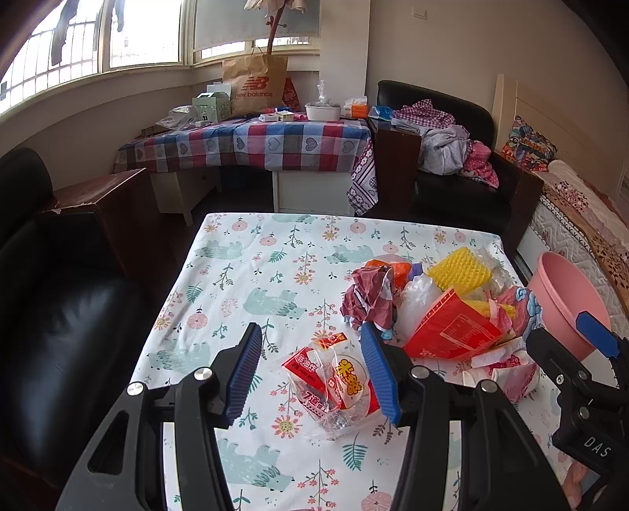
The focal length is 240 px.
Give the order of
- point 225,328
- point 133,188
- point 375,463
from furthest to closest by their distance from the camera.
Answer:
point 133,188 > point 225,328 > point 375,463

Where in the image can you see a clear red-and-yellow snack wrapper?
(334, 385)

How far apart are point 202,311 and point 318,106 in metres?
1.064

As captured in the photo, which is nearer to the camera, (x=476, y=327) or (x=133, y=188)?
(x=476, y=327)

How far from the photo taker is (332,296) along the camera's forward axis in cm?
26.8

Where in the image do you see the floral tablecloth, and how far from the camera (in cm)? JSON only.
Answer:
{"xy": [251, 275], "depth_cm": 28.8}

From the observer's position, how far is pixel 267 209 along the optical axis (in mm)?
1327

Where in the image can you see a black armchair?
(59, 314)

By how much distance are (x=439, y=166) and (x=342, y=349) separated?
3.346 feet

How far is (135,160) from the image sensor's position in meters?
0.916

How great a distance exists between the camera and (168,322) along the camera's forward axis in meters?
0.219

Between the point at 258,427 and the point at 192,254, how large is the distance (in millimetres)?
236

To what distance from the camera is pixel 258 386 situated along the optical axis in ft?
0.616

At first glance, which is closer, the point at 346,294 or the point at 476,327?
the point at 476,327

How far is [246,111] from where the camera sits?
3.449 feet

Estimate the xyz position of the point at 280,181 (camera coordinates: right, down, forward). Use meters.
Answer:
(-0.143, -0.385, 1.035)

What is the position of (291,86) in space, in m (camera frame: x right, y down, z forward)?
(-0.139, -1.162, 1.235)

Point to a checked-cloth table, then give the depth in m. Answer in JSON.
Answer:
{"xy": [256, 142], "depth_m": 0.869}

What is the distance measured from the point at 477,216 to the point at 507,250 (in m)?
0.349

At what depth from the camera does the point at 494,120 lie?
1031 mm

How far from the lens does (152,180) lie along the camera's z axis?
1.014 m
